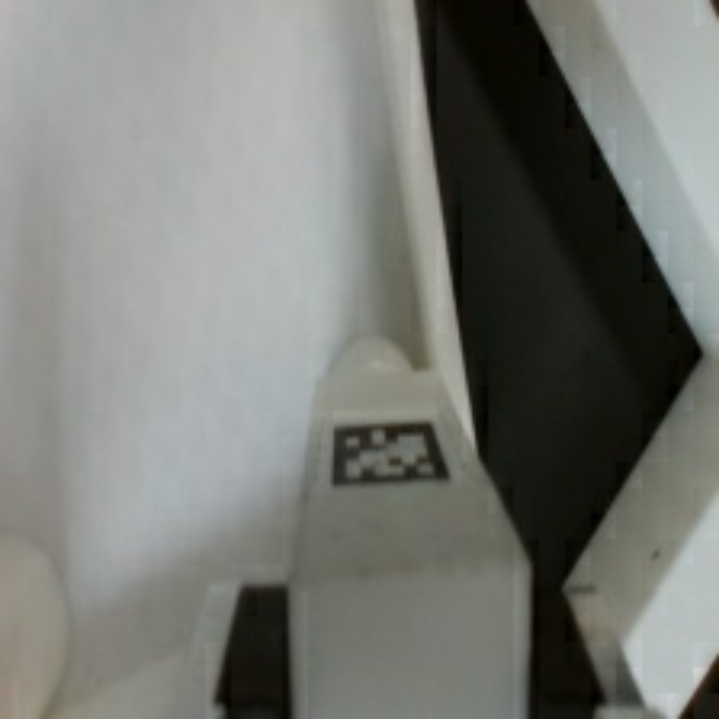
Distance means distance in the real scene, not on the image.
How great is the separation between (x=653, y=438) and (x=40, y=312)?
0.607 ft

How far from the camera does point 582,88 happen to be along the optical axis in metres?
0.14

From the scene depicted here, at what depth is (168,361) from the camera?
0.15 meters

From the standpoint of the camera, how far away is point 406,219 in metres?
0.15

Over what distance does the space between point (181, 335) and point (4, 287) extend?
1.97 inches

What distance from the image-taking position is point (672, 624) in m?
0.13

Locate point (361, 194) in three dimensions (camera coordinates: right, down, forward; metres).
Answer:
(-0.001, -0.026, 0.147)

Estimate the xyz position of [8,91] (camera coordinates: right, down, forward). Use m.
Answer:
(-0.099, -0.041, 0.141)

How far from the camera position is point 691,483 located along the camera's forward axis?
13.8 centimetres

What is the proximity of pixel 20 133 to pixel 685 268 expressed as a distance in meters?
0.19

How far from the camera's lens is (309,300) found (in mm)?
149

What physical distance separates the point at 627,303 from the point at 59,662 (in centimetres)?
18.5

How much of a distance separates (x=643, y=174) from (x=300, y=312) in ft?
0.32

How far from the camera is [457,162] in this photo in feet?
0.48

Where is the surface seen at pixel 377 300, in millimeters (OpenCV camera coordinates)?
(4, -9, 150)

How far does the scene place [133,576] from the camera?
0.510 feet

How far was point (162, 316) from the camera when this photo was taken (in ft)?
0.49

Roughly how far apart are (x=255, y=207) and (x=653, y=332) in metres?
0.12
